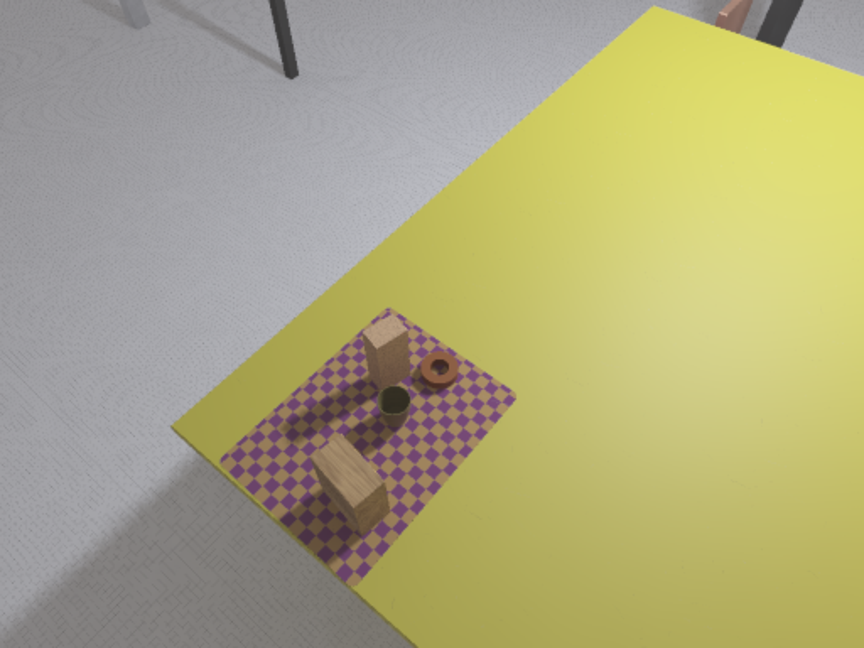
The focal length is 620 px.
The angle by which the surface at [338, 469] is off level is 1°.
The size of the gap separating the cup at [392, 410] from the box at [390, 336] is 24 millimeters.
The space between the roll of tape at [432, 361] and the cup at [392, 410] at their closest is 55 millimeters.
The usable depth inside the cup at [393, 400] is 52 millimeters.
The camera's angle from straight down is 36°.
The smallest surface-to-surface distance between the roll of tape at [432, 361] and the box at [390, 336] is 18 millimeters.
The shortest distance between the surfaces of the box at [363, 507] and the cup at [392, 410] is 83 millimeters.
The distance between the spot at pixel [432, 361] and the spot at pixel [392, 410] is 109 millimeters.
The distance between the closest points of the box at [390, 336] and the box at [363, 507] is 138 millimeters.
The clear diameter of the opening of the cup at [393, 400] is 50 millimeters.
